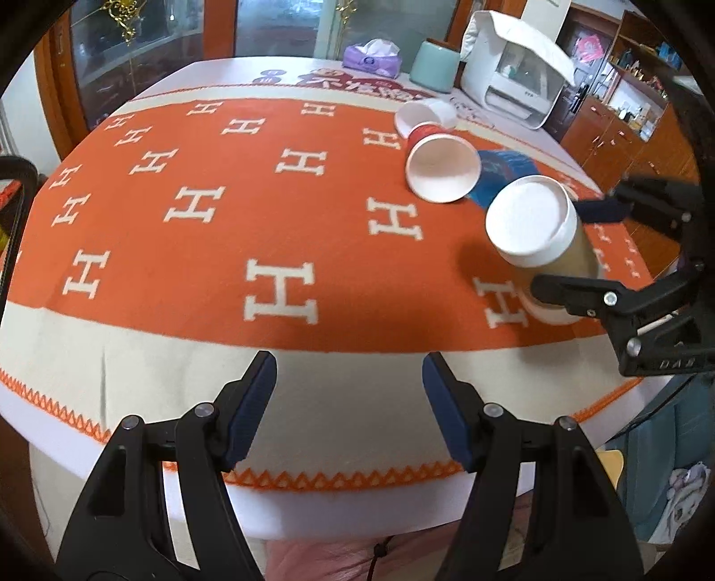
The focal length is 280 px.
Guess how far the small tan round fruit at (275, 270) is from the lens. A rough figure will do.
small tan round fruit not visible
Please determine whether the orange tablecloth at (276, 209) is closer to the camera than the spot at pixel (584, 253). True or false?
false
